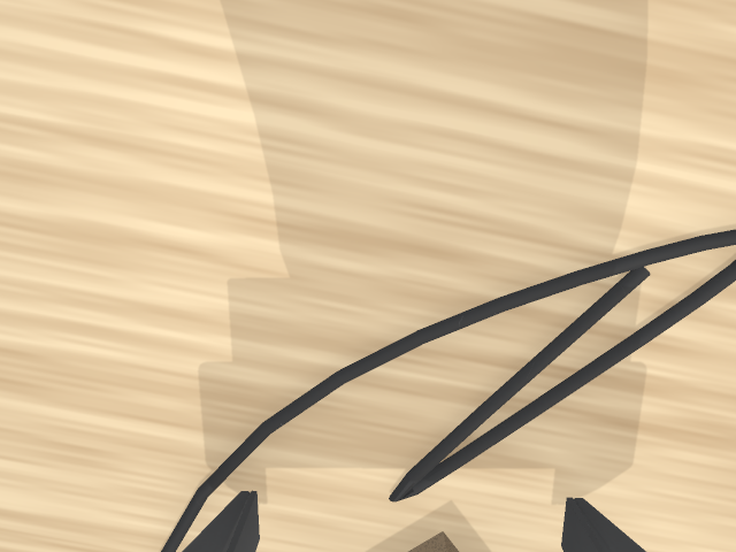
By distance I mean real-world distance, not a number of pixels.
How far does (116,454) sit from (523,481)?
13.4 centimetres

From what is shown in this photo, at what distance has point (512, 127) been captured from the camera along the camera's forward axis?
5.07 inches

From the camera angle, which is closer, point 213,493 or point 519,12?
point 519,12

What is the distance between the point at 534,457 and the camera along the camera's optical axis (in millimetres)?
152

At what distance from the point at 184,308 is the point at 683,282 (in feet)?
0.49

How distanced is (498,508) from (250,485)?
0.08 metres

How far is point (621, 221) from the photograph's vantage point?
0.441 feet

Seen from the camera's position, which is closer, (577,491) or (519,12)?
(519,12)

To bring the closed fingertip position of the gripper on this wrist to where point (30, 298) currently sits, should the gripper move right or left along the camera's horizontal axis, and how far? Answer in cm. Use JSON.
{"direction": "left", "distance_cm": 11.4}

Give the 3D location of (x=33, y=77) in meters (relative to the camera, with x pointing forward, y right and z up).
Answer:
(0.127, -0.091, 0.054)

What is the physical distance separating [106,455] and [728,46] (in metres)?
0.22

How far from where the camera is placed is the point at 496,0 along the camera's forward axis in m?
0.12

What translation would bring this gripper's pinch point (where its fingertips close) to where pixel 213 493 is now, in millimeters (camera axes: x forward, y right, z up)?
(12, -64, 2)

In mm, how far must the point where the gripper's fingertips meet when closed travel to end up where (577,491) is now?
58

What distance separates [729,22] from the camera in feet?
0.40

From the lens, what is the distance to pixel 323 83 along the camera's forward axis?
12.7 centimetres

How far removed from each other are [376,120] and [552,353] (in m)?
0.09

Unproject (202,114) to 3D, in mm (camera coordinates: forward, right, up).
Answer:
(129, -45, 44)

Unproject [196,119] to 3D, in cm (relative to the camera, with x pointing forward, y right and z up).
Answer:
(12.9, -4.7, 4.3)

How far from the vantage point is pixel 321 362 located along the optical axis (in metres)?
0.14

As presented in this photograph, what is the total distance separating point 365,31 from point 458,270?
70 millimetres

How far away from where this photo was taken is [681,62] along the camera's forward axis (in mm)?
125

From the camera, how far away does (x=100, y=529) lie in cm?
15.9
